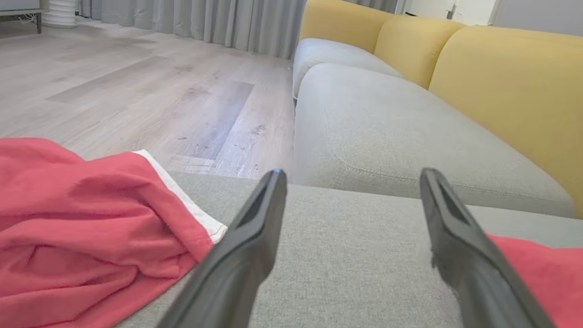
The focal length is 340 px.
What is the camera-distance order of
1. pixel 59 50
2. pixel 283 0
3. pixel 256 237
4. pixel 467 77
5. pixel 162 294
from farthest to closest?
pixel 283 0 → pixel 59 50 → pixel 467 77 → pixel 162 294 → pixel 256 237

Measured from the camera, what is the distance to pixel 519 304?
0.056 m

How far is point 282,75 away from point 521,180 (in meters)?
2.279

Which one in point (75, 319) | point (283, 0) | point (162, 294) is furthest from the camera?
point (283, 0)

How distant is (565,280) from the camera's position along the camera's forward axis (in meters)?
0.213

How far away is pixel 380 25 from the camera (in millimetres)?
2545

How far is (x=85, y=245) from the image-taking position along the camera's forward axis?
0.211m

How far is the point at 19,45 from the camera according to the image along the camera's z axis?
84.67 inches

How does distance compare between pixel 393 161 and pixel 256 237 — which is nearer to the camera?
pixel 256 237

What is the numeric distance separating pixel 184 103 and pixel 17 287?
5.289ft

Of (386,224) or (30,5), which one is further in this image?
(30,5)

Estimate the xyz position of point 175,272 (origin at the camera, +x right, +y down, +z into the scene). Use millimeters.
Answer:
(-76, 72, 244)

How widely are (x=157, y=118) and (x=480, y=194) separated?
1.305 metres

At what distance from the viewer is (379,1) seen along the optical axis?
129.52 inches

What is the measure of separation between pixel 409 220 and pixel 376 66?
1492mm

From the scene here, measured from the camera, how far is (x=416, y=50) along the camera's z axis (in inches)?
68.08

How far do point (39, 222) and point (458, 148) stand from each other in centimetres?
67.7

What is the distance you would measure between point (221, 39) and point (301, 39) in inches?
42.80

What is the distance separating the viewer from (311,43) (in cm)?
222.4

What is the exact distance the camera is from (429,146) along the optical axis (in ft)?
2.167

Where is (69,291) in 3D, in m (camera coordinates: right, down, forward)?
(-0.117, 0.068, 0.202)

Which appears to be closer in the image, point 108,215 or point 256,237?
point 256,237

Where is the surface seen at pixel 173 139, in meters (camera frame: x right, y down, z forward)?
(-0.425, -0.091, 1.342)
